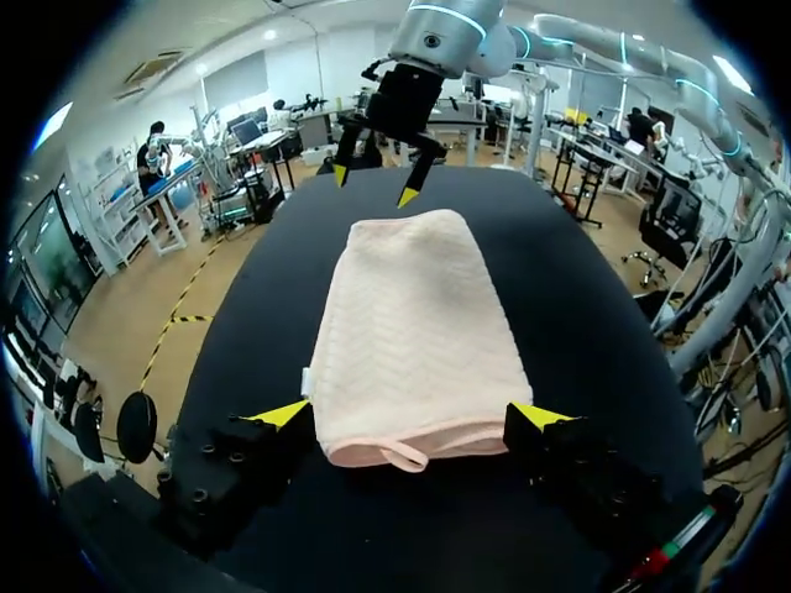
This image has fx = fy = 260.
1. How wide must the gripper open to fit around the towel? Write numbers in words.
eight inches
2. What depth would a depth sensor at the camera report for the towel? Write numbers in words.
eleven inches
